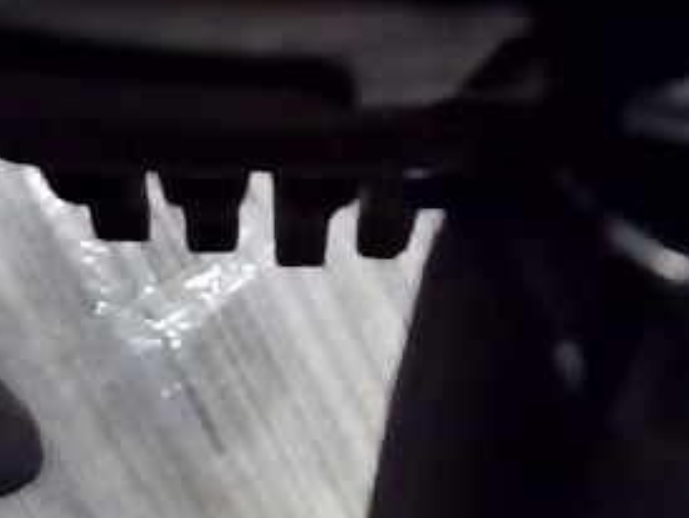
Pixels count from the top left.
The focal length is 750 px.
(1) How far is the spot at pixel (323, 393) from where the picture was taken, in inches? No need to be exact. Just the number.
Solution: 28
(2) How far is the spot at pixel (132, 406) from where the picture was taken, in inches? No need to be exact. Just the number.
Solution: 24
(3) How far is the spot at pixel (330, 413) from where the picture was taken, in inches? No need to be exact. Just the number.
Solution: 28
